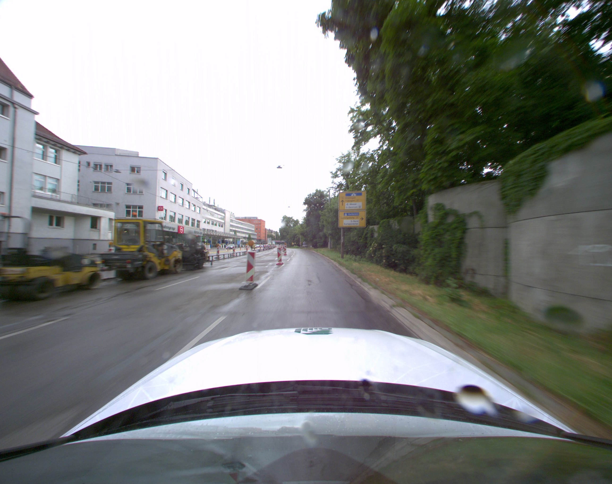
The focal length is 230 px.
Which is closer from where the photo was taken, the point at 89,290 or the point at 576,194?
the point at 576,194

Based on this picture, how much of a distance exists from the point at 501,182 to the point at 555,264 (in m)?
2.60

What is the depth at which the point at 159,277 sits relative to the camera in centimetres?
1089

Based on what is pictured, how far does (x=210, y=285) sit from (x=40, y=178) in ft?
116

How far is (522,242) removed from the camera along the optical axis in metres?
5.40

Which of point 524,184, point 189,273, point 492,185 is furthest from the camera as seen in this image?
point 189,273

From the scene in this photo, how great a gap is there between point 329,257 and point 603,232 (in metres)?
17.8

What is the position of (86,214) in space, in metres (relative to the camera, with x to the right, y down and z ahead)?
(-26.75, -3.03, 27.32)

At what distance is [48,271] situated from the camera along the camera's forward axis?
677 centimetres

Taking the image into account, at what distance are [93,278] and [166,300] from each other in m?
4.48

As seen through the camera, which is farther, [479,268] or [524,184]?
[479,268]

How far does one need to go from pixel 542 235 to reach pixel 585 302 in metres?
1.41

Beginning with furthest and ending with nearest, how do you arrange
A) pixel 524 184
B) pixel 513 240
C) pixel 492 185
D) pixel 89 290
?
pixel 89 290 → pixel 492 185 → pixel 513 240 → pixel 524 184

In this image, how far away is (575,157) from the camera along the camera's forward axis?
4276 mm

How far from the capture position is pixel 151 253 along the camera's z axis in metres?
10.4

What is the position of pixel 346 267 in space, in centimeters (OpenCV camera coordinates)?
(191, 143, 1224)

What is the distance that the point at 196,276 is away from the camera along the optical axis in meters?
11.1

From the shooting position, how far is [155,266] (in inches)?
418

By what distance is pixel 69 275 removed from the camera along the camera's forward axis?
752 centimetres

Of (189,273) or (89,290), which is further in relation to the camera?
(189,273)

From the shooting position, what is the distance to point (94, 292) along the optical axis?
7.61 m

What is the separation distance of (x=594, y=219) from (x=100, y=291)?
504 inches

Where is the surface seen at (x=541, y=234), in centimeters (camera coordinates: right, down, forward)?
(491, -13, 485)
